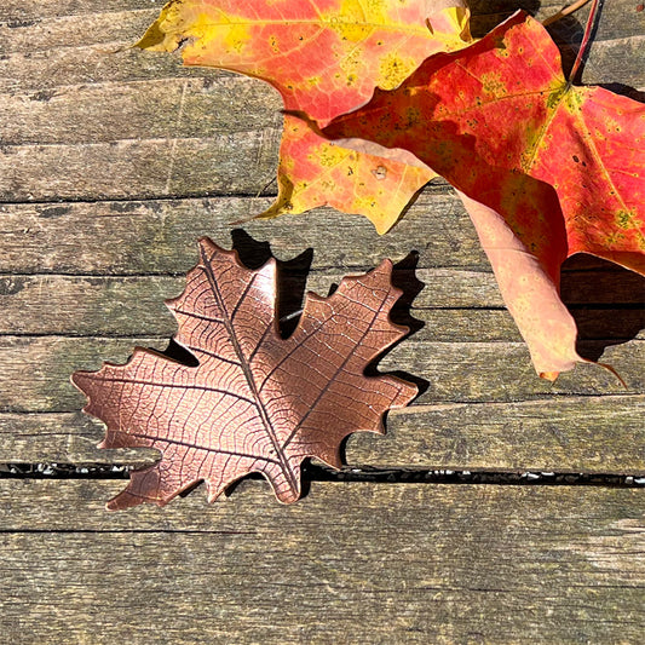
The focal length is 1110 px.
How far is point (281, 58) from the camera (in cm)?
28.6
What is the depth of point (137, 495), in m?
0.306
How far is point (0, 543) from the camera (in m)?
0.319
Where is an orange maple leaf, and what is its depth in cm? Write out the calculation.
Pixel: (524, 165)
Opposite edges: (444, 56), (579, 357)
Span in pixels = √((579 - 444)² + (357 - 56)²) = 330 px
Actual span ≈ 8.2 cm
Distance = focal length · actual span / span in pixels = 1110 · 8.2 / 330 = 27.6 cm
